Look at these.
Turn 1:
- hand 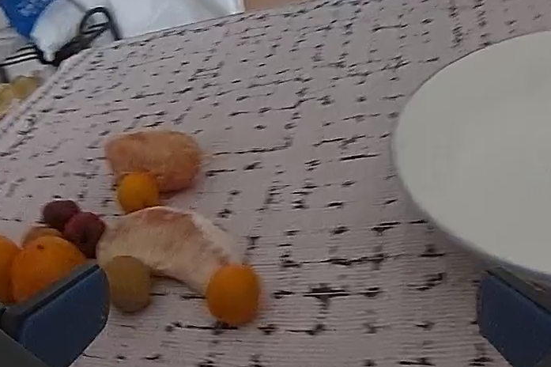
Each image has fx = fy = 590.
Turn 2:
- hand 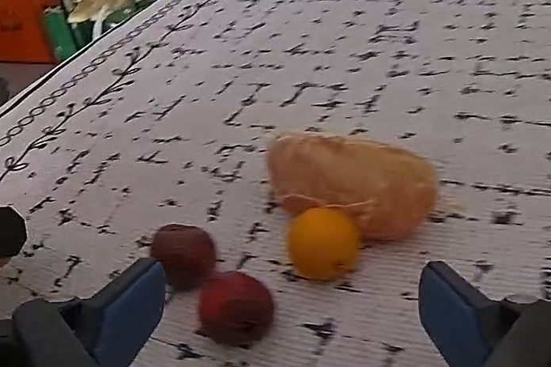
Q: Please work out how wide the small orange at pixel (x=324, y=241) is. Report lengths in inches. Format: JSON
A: {"value_in": 1.0}
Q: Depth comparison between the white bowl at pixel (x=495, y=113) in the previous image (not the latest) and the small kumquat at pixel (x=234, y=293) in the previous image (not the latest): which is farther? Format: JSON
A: {"value": "white bowl"}
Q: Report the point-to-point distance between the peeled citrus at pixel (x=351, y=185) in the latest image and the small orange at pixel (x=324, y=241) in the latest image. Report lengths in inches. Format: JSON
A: {"value_in": 0.9}
